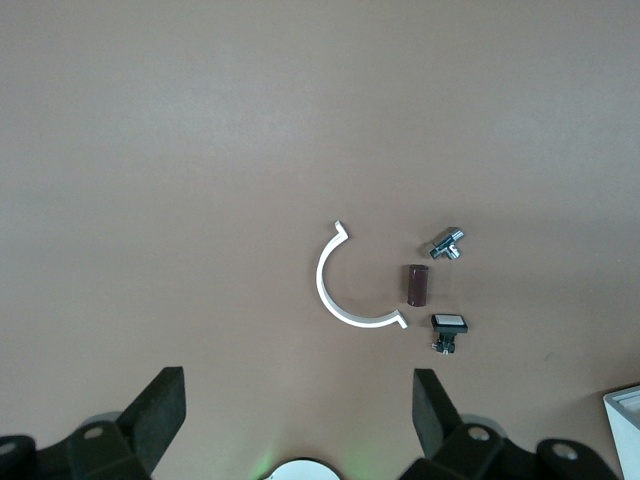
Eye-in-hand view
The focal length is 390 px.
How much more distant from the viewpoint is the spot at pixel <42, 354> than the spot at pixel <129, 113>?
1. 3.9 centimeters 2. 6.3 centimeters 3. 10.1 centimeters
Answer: 3
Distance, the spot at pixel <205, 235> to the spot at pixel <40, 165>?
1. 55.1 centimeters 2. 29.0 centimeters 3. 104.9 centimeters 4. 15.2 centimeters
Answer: 2
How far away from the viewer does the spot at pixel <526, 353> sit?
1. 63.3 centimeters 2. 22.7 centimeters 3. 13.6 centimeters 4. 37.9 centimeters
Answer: 1
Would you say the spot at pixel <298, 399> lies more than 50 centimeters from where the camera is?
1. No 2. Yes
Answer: 2
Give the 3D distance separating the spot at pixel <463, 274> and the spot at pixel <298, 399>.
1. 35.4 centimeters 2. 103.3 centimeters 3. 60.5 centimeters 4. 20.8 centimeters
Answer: 1
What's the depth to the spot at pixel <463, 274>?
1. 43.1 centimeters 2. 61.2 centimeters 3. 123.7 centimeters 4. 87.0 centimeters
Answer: 2
